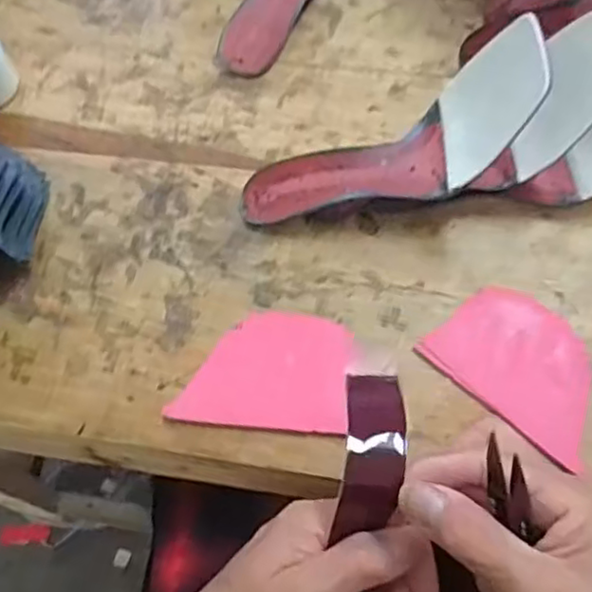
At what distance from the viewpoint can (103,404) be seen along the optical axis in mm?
450

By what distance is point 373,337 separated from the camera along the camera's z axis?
47.1 cm

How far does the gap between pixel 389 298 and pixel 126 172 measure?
240 mm

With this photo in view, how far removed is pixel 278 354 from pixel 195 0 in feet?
1.251

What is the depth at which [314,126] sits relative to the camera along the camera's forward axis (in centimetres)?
55.9

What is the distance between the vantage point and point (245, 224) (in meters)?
0.516

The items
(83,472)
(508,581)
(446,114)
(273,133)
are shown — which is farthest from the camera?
(83,472)

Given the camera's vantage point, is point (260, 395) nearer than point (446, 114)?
Yes

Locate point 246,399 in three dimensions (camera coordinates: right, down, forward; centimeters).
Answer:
(-3.4, 7.1, 44.3)

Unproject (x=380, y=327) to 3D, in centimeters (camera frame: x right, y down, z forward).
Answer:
(6.1, 2.3, 47.4)

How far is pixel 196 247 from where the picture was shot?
20.02 inches

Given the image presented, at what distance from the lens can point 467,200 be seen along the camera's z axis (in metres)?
0.518

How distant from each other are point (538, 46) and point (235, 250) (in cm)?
25.0

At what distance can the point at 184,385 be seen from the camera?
460 millimetres

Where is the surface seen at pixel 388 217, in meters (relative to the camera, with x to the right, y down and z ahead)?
(0.072, -0.061, 0.517)

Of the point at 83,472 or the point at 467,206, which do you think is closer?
the point at 467,206

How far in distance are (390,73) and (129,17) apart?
0.254 meters

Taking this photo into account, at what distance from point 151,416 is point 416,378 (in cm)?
18.5

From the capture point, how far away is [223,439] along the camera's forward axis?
0.439 meters

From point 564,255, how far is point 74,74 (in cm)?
44.8

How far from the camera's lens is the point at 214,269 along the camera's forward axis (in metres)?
0.499

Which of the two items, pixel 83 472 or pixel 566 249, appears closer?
pixel 566 249

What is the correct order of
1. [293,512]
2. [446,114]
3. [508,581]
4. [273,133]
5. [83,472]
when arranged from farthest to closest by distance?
[83,472] > [273,133] > [446,114] > [293,512] > [508,581]
